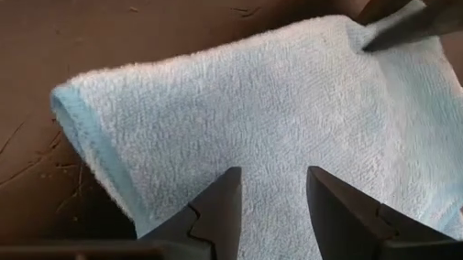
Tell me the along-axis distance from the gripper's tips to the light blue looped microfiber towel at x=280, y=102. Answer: Around 4.4 cm to go.
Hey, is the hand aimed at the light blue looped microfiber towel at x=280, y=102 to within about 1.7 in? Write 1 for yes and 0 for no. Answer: 1
